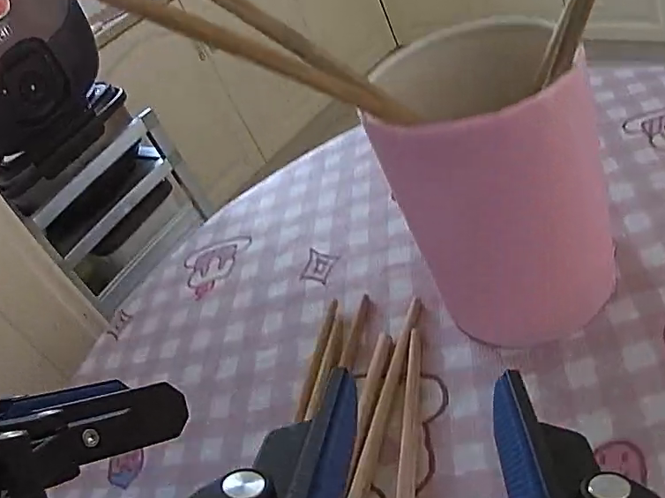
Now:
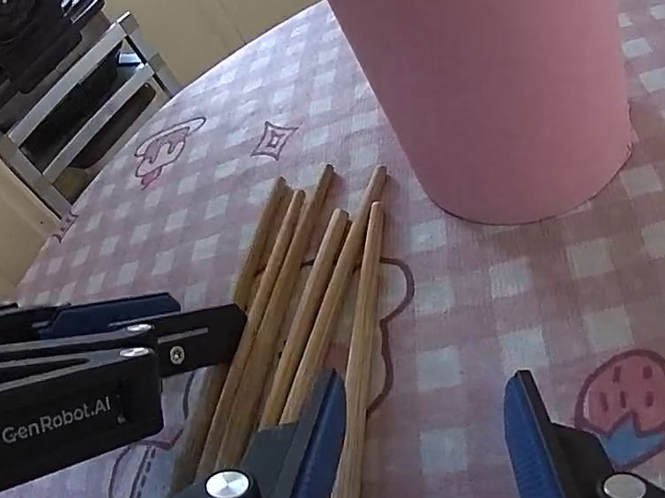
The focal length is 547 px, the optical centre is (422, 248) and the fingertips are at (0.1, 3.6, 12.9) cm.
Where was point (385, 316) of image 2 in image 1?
[426, 418]
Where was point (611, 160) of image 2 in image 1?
[599, 296]
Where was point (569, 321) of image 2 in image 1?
[566, 421]
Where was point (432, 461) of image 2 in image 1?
out of view
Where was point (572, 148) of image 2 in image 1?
[568, 292]
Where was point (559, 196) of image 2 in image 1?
[559, 325]
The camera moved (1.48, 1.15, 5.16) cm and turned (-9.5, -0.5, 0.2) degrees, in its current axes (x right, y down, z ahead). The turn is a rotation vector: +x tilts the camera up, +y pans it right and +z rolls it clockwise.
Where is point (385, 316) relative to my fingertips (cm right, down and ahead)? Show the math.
Same point in image 1: (426, 418)
Lens distortion: small
With the camera's turn undone = (426, 418) rotated by (9.5, 0.5, -0.2) degrees = (431, 323)
Parallax in x = 431 − 385 = 46 px
Pixels from centre = 431 − 422 = 9 px
Depth = (focal length × move right − pixels from centre × move ahead) / parallax = (547 × 1.48 − 9 × 5.16) / 46 = (809.56 − 46.44) / 46 = 763.12 / 46 = 16.6 cm
Right of the camera = (x − centre x) × depth / focal length = (385 − 422) × 16.6 / 547 = -1.1 cm
Down from the camera = (y − centre y) × depth / focal length = (316 − 248) × 16.6 / 547 = 2.1 cm
Offset = (right, down, depth) − fingertips = (-1.1, 2.1, 16.6) − (0.1, 3.6, 12.9) = (-1.2, -1.5, 3.7) cm
Between the fingers? no
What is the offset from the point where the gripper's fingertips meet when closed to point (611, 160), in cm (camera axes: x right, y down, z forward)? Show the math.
Same point in image 1: (599, 296)
Lens distortion: too large to triangulate
Depth ≈ 16.3 cm
Right of the camera ≈ 5.9 cm
Down from the camera ≈ -2.8 cm
Offset = (right, down, depth) − fingertips = (5.9, -2.8, 16.3) − (0.1, 3.6, 12.9) = (5.8, -6.4, 3.4) cm
Between the fingers? no
